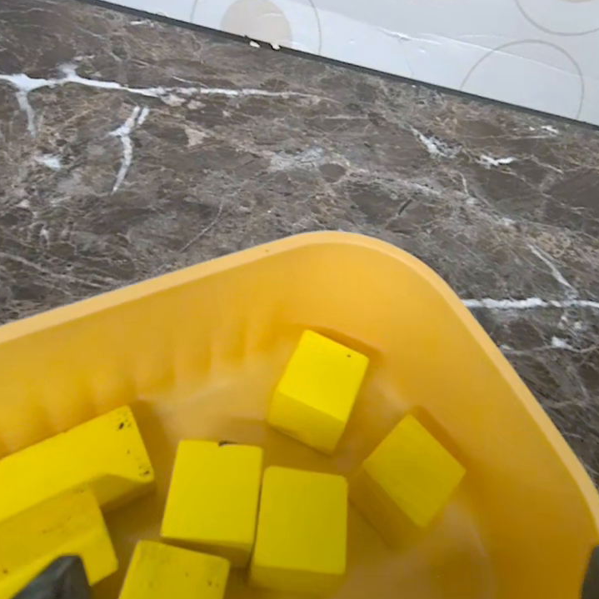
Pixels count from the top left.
what depth is the orange-yellow bowl at
[1] 330 mm
[2] 181 mm

2

Camera distance of the yellow building blocks?
[1] 118 mm
[2] 188 mm

2

Hey, how wide's the yellow building blocks?
[1] 6 mm
[2] 3 mm
[3] 14 mm
[4] 30 mm

4

